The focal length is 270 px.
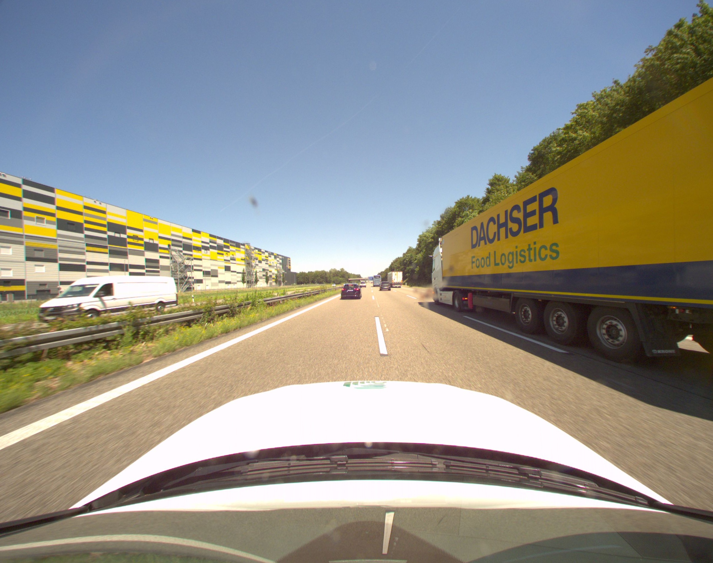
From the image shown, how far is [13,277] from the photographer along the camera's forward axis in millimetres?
58993

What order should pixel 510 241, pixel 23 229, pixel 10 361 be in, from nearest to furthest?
pixel 10 361 → pixel 510 241 → pixel 23 229

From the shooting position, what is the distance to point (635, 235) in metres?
4.31

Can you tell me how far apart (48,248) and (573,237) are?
10145 centimetres

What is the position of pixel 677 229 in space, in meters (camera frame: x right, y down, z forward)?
(4.42, -0.69, 3.73)

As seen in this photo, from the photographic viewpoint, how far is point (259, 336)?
7.66 metres

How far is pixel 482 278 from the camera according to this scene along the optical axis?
9959mm

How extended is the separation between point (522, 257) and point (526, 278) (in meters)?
0.57

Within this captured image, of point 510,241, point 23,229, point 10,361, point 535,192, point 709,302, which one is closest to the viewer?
point 709,302

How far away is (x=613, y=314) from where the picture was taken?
4.79m

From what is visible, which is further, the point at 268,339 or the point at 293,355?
the point at 268,339

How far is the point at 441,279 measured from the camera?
15644 mm

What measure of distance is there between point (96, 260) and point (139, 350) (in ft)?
331

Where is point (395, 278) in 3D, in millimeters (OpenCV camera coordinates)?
(8011, -445, 63241)

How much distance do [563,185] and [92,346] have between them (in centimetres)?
1109

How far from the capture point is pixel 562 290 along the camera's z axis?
5.94 m

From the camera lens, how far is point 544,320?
6709 millimetres

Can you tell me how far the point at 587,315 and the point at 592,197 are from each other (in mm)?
2274

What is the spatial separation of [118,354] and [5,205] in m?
91.4

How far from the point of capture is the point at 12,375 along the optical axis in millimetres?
4095

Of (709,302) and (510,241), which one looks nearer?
(709,302)

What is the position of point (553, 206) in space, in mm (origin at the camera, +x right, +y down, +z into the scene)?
(4414, -1658, 6140)
